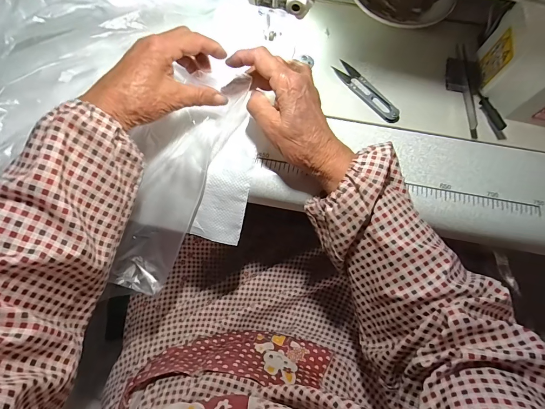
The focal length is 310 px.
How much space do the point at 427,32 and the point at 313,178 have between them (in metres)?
0.25

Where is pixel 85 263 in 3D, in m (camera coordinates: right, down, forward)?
(-0.154, 0.049, 0.254)

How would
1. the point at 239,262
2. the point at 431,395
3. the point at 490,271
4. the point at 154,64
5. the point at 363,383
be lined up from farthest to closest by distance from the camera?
the point at 490,271, the point at 239,262, the point at 363,383, the point at 154,64, the point at 431,395

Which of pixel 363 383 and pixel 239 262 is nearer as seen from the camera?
pixel 363 383

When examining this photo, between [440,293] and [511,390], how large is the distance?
0.255 ft

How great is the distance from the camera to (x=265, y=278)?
513 millimetres

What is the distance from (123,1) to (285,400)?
0.43 meters

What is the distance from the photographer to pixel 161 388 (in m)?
0.35

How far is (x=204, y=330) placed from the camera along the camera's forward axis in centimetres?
45.0

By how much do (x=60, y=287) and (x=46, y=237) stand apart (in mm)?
50

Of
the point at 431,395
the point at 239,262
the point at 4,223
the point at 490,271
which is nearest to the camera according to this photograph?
the point at 4,223

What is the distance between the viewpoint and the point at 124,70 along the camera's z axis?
10.62 inches

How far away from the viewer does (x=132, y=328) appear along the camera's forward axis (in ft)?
1.55

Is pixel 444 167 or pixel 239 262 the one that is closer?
pixel 444 167

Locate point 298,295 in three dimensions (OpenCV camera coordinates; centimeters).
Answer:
(4.1, 14.6, 49.9)

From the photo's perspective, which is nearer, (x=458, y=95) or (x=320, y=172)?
(x=320, y=172)

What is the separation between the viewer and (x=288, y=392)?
286 millimetres

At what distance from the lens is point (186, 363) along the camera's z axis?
373mm

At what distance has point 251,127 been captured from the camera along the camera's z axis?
34.8 centimetres

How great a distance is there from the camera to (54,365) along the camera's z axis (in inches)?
9.66

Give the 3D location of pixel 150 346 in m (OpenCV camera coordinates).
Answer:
(-0.175, 0.202, 0.440)

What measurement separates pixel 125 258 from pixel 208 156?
0.523 feet

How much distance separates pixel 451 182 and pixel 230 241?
0.26m
